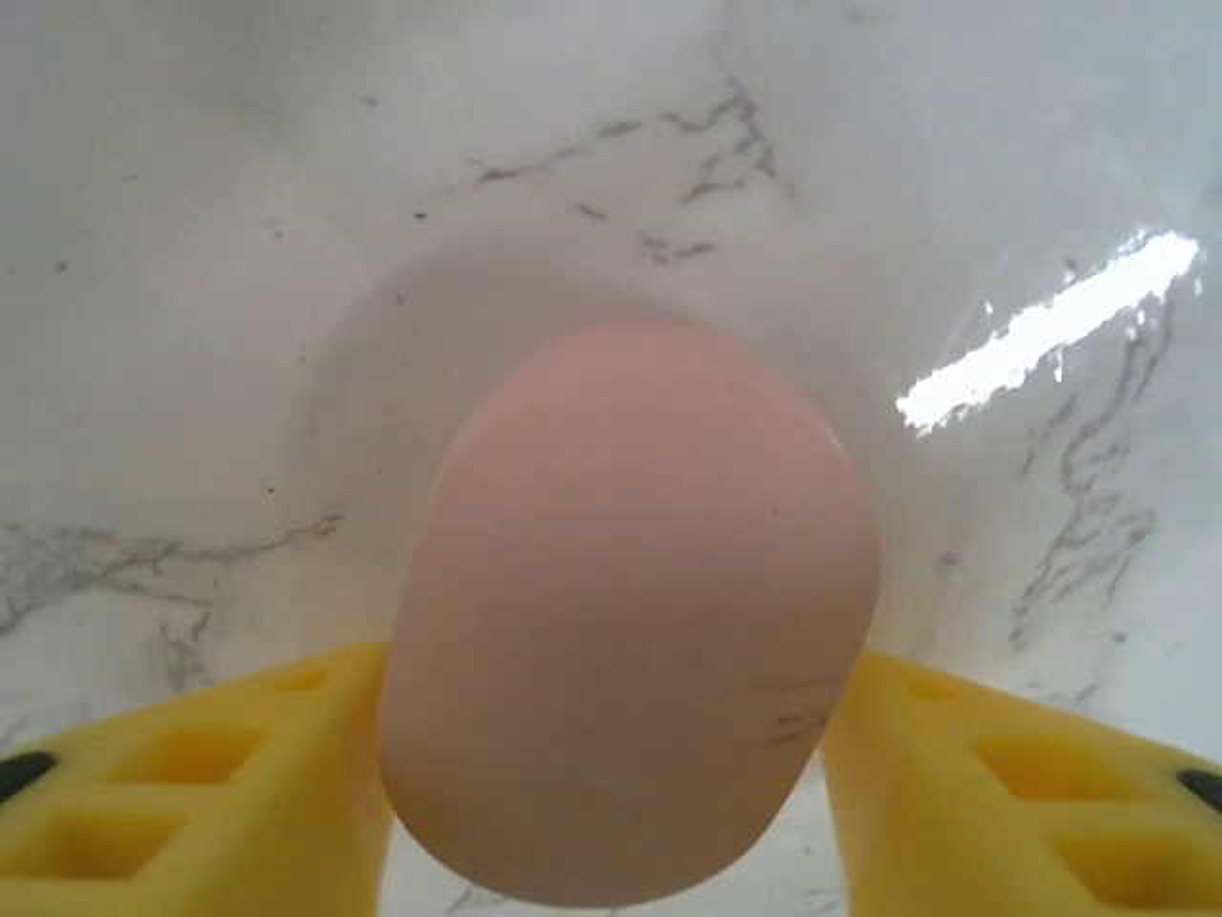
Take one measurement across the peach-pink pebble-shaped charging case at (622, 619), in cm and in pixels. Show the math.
Physical size ≈ 4.1 cm
Edges: (416, 550), (841, 692)
Apparent size = √((841 − 416)² + (692 − 550)²) = 448 px
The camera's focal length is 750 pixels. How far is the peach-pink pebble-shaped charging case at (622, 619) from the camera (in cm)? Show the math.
Depth = focal length × physical size ÷ apparent size = 750 × 4.1 ÷ 448 = 6.9 cm
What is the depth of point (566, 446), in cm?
6.1
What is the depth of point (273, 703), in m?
0.07
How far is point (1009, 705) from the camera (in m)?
0.07
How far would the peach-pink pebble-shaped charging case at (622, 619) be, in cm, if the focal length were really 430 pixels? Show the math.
Depth = focal length × physical size ÷ apparent size = 430 × 4.1 ÷ 448 = 3.9 cm
